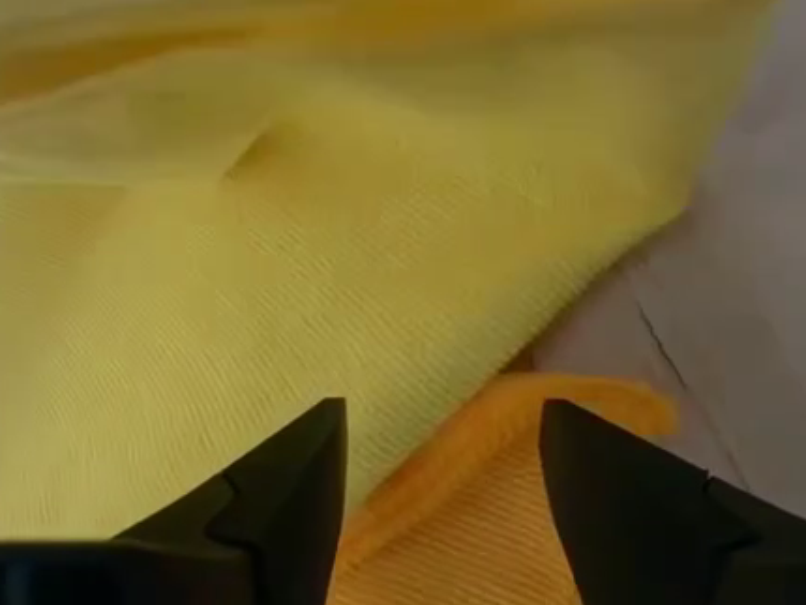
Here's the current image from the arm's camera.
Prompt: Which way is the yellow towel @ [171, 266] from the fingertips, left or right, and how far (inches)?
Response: From here, 3.1 inches to the left.

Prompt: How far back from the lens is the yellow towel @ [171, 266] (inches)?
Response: Around 7.3 inches.

